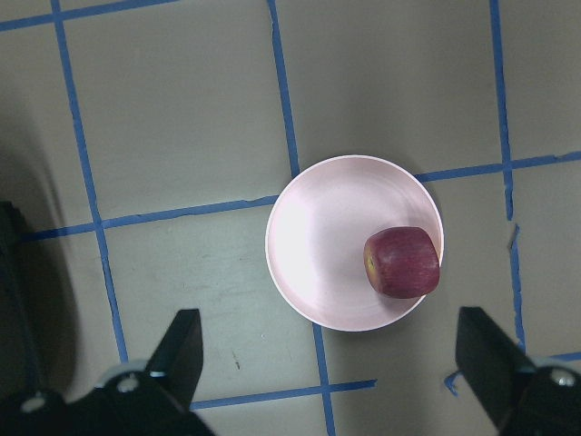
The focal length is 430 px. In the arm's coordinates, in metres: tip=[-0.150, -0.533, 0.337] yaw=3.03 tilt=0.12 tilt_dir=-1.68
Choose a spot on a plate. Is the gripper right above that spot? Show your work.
Plate: pixel (318, 245)
Where the gripper would land: (315, 223)
Offset right in the picture ~ 0.003 m
Offset up in the picture ~ -0.026 m
Picture right, in the arm's axes = (cos(yaw), sin(yaw)) = (cos(3.03), sin(3.03)) = (-0.994, 0.111)
Picture up, in the arm's axes = (-sin(yaw), cos(yaw)) = (-0.111, -0.994)
Move = offset right * picture right + offset up * picture up = 0.003 * (-0.994, 0.111) + (-0.026) * (-0.111, -0.994) = (0.000, 0.026) m
Target = tip + move = (-0.150, -0.533) + (0.000, 0.026) = (-0.150, -0.507) m
Distance to move = sqrt(0.000**2 + 0.026**2) = 0.026 m
Lined up (within 0.02 m)? 0.026 >= 0.02, so no
